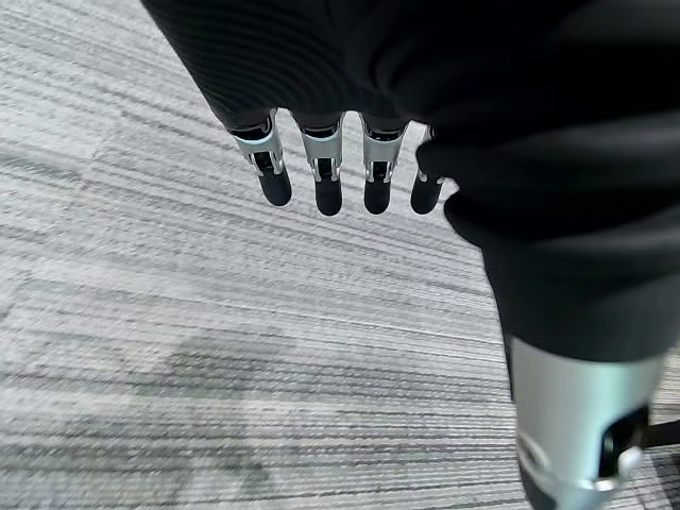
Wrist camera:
**Question:** Which is nearer to us in this shot, the spot at (177, 26) or the spot at (472, 268)?
**Answer:** The spot at (177, 26).

**Question:** I'm wondering how far the spot at (287, 49) is from the spot at (270, 185).
**Answer:** ~0.089m.

**Question:** From this vantage point, how far off is the spot at (322, 306)?
**Answer:** ~0.334m.

**Question:** Order the spot at (287, 49) and the spot at (270, 185) by distance to the camera: which is closest?
**Answer:** The spot at (287, 49).

